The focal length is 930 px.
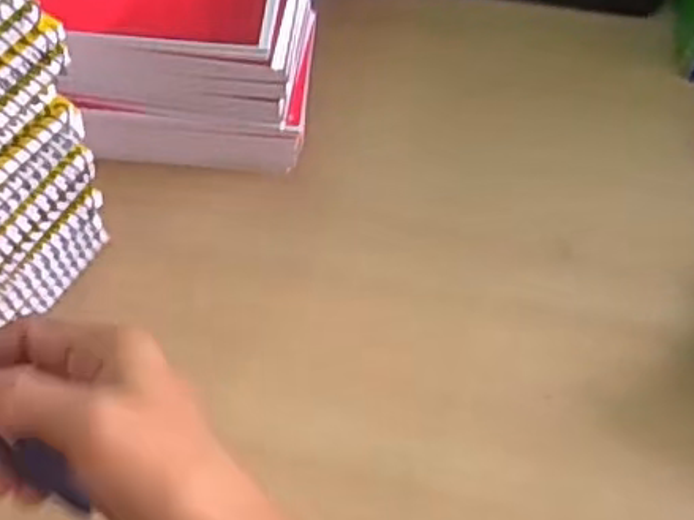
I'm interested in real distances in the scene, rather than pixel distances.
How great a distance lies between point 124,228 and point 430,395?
0.599 feet

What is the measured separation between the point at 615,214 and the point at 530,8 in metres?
0.17

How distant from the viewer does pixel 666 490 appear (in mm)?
437

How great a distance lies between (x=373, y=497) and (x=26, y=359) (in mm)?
169

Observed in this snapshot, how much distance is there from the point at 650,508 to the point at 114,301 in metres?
0.26

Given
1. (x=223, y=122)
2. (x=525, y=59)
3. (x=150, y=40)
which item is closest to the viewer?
(x=150, y=40)

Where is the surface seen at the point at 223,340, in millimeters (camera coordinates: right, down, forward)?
(-62, 40, 458)

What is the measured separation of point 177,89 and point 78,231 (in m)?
0.09

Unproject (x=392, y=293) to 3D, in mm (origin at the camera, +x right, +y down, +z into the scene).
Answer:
(21, 16, 481)

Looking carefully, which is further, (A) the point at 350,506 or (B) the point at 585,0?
(B) the point at 585,0

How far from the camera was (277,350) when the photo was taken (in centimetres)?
45.7

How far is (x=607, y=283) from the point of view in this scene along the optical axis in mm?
492

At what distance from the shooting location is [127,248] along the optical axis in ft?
1.59

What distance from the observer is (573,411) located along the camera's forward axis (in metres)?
0.45

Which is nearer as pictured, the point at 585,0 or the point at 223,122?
the point at 223,122

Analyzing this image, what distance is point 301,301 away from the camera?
1.552ft

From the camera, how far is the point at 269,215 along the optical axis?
1.641 feet

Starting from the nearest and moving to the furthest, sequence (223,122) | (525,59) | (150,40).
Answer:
(150,40)
(223,122)
(525,59)

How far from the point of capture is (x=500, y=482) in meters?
0.44

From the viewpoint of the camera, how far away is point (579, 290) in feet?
1.60

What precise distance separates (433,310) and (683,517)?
0.14 meters

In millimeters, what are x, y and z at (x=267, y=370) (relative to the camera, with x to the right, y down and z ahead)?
(-39, 53, 450)
